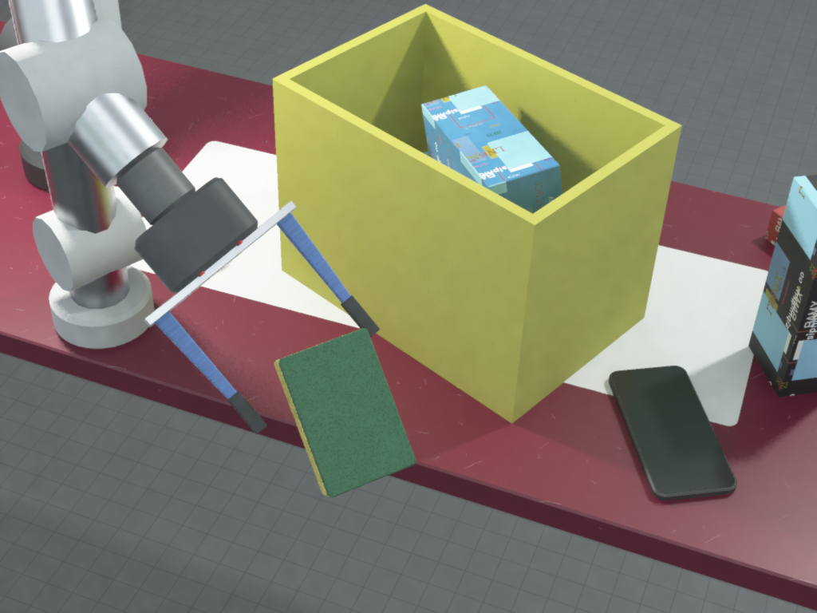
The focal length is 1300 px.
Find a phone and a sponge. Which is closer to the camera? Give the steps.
Phone: at (671, 433), depth ~ 113.3 cm
Sponge: at (345, 413), depth ~ 91.1 cm
Depths: 91.1 < 113.3
Answer: sponge
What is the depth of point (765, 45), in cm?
326.1
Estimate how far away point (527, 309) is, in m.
1.06
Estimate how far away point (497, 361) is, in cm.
112.1
